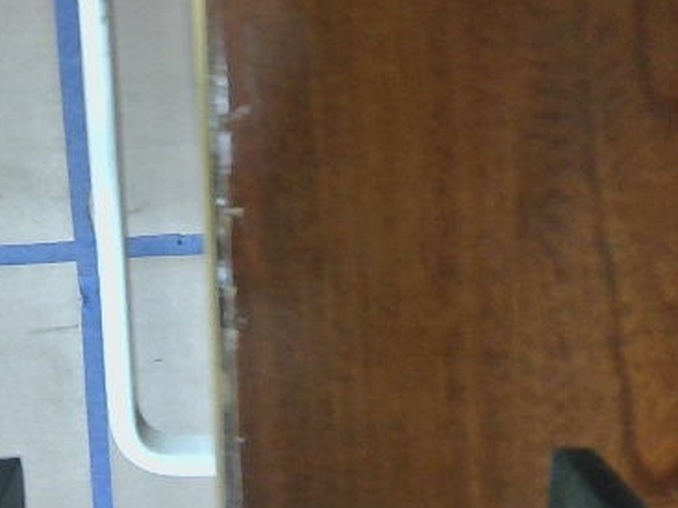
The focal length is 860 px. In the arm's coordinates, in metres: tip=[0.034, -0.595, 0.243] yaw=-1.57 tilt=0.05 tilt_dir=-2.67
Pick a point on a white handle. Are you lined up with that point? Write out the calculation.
White handle: at (162, 453)
Spot straight below the gripper: (265, 390)
Error right in the picture ≈ -0.028 m
Error up in the picture ≈ -0.043 m
Picture right, in the arm's axes = (cos(yaw), sin(yaw)) = (cos(-1.57), sin(-1.57)) = (0.001, -1.000)
Picture up, in the arm's axes = (-sin(yaw), cos(yaw)) = (1.000, 0.001)
Move = error right × picture right + error up × picture up = -0.028 × (0.001, -1.000) + (-0.043) × (1.000, 0.001) = (-0.043, 0.028) m
Goal = tip + move = (0.034, -0.595) + (-0.043, 0.028) = (-0.009, -0.567) m
Distance to move = √((-0.043)² + 0.028²) = 0.051 m
Lined up (within 0.02 m)? 0.051 ≥ 0.02, so no
